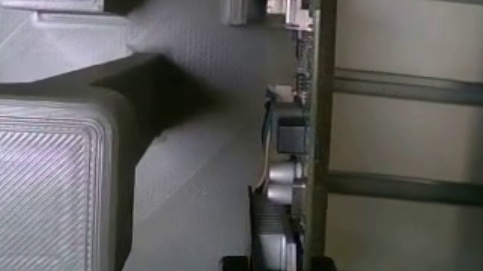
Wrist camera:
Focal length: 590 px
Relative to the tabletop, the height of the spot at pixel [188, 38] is 0.0 centimeters.
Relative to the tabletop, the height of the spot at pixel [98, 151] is 14.1 centimeters.
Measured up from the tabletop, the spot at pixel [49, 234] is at 14.1 centimeters.
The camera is 22.2 centimeters above the tabletop.
